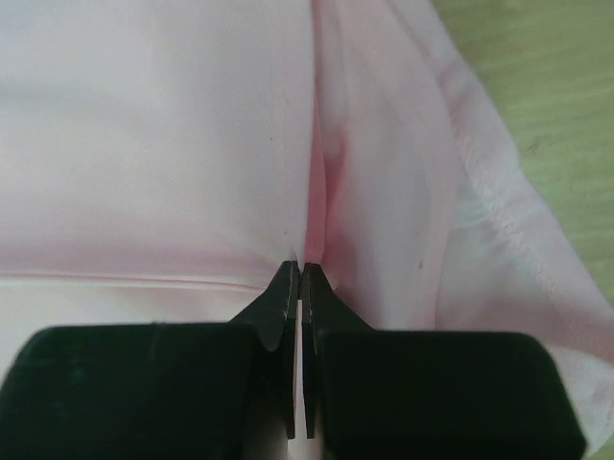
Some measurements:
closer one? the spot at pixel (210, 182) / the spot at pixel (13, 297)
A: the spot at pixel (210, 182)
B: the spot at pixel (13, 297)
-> A
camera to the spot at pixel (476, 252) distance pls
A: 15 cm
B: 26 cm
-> A
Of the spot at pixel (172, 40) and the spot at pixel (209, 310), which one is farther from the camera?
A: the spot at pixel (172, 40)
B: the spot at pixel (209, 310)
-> B
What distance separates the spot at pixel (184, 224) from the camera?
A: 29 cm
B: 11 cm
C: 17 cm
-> C
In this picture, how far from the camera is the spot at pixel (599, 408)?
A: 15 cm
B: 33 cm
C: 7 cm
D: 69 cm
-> A
